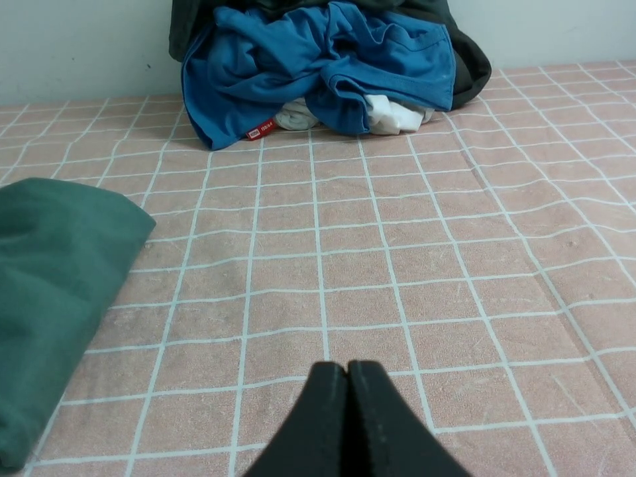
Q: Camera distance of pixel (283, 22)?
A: 0.575 metres.
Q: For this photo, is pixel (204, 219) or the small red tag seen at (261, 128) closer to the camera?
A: Pixel (204, 219).
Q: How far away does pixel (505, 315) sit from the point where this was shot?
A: 0.360 metres.
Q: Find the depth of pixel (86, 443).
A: 0.301 metres.
